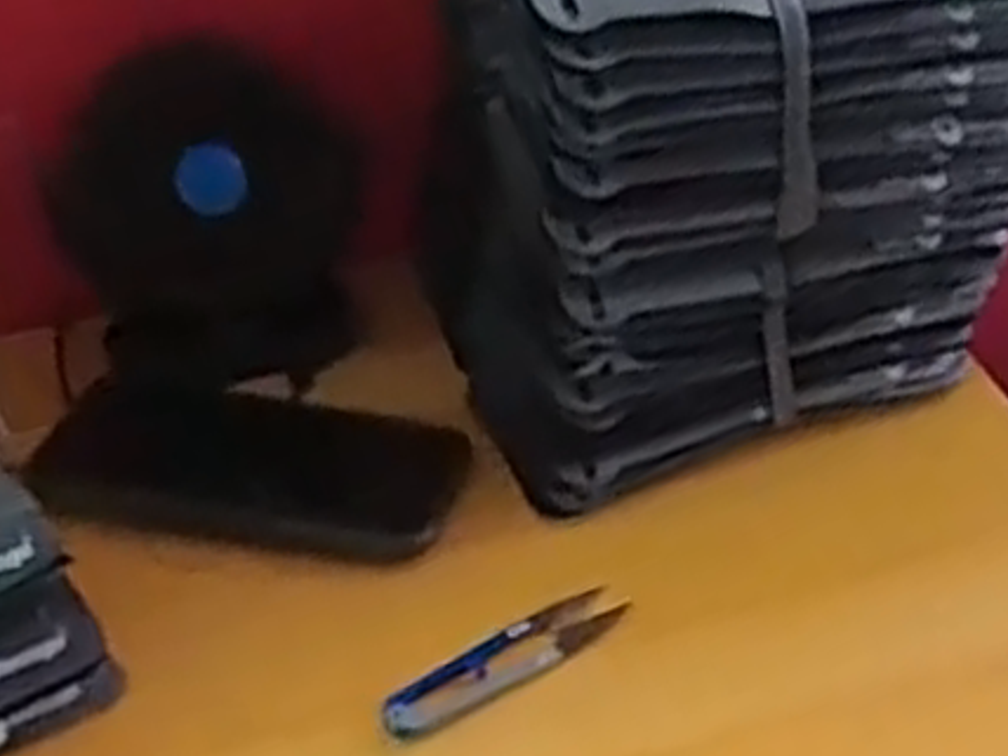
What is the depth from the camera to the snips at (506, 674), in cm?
59.2
